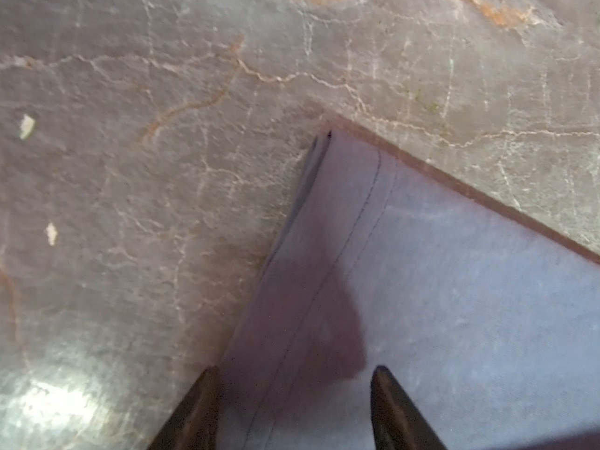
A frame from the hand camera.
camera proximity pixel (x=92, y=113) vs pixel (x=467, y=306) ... pixel (x=92, y=113)
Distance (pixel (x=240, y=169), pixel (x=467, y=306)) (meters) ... 0.094
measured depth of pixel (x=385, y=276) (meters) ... 0.111
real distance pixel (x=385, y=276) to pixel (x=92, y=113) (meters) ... 0.105
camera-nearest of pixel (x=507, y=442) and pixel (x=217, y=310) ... pixel (x=217, y=310)
